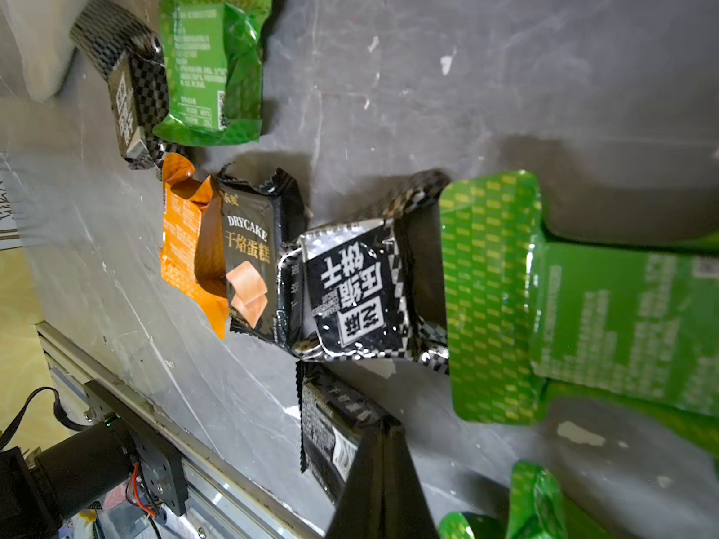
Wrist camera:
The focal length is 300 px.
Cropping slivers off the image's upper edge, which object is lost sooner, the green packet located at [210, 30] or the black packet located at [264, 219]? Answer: the green packet
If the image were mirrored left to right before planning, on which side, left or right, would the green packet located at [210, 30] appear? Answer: right
